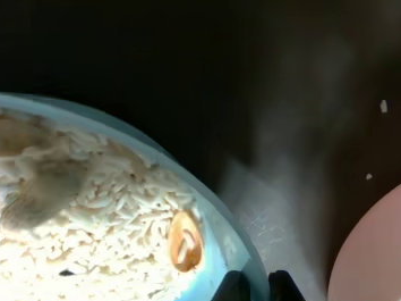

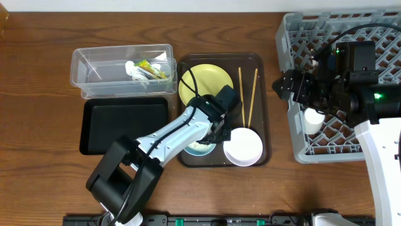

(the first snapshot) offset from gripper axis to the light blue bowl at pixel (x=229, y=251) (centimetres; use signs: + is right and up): (-0.6, 0.2)
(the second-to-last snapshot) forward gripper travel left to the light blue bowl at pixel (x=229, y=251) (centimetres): 1.2
